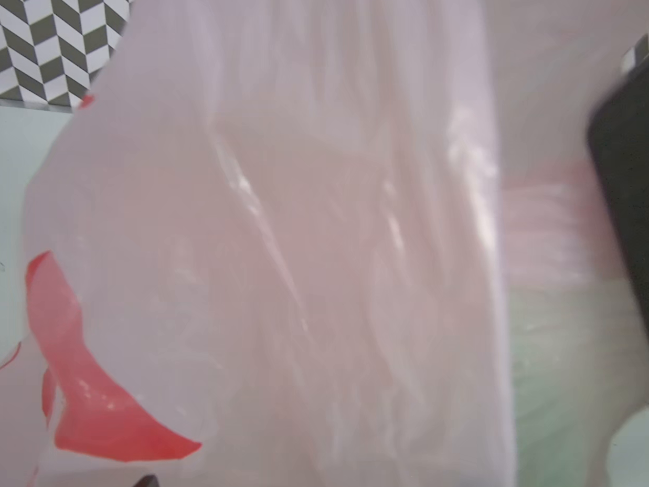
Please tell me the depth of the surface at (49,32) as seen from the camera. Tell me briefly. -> Depth: 16.3in.
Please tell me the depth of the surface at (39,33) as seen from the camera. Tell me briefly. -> Close to 16.2in.
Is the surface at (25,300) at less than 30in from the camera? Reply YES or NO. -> YES.
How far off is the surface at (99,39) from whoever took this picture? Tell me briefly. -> About 17.2in from the camera.
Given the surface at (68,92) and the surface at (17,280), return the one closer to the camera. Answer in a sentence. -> The surface at (17,280) is in front.
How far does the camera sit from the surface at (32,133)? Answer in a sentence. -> It's 15.7in away.
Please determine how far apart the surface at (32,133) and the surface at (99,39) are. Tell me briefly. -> 5.2in
